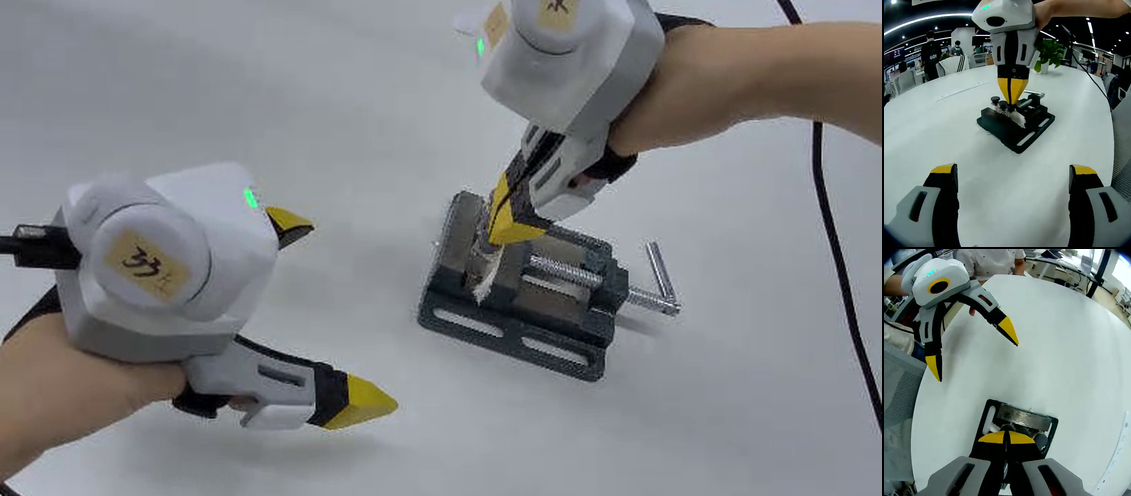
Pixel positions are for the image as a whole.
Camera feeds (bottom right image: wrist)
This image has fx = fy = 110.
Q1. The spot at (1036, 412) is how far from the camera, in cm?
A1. 18.7cm.

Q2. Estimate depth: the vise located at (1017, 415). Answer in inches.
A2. Roughly 5.7in from the viewpoint.

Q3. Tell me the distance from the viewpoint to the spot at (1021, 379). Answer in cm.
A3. Its depth is about 20.6cm.

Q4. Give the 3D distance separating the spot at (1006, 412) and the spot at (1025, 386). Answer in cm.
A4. Just about 7.3cm.

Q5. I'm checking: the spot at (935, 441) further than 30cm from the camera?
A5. no

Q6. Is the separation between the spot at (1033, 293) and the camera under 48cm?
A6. yes

